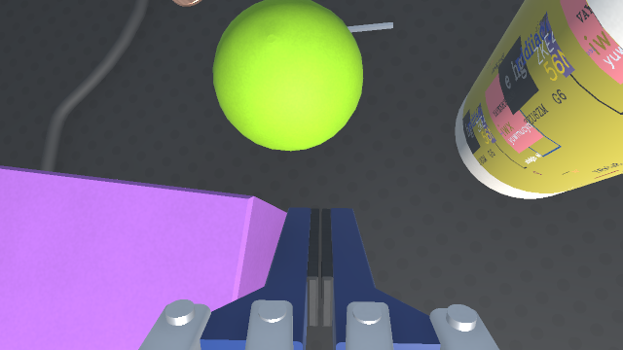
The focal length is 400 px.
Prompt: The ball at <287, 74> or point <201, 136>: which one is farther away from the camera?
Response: Point <201, 136>

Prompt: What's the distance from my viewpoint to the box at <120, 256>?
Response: Approx. 8 centimeters

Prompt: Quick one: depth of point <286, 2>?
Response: Approx. 14 centimeters

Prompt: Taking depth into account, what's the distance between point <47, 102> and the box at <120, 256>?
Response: Approx. 16 centimeters

